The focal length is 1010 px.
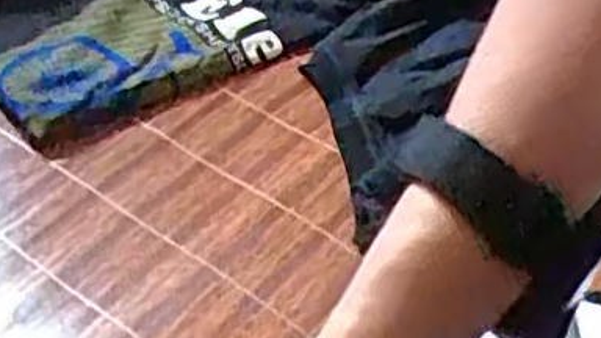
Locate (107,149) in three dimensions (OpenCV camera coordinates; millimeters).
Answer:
(-117, -12, 605)

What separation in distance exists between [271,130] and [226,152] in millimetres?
35

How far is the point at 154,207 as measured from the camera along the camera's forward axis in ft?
1.91

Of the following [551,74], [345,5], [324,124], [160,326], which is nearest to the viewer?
[551,74]

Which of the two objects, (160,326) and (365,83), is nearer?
(160,326)

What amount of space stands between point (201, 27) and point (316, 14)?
85mm

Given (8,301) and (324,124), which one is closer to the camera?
(8,301)

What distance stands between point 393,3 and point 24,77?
256mm

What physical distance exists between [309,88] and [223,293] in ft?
0.57

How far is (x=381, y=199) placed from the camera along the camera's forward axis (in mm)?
572

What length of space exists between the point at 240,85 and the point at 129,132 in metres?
0.09

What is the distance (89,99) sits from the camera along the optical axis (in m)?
0.62

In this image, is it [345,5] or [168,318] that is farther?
[345,5]

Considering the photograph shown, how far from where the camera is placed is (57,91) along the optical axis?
0.62 meters

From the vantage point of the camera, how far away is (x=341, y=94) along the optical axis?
652mm

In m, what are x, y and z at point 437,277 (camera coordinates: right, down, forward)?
(0.045, 0.035, 0.336)

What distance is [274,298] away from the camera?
0.55 meters

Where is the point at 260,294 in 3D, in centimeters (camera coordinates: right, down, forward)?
(-2.2, 6.7, 54.5)

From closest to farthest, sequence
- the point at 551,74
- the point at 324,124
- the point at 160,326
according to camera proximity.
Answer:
1. the point at 551,74
2. the point at 160,326
3. the point at 324,124

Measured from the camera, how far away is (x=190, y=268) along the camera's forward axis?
55.1cm

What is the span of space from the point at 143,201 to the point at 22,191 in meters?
0.07

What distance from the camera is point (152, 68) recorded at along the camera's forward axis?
0.64 meters

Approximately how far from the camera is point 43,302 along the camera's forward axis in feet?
1.73
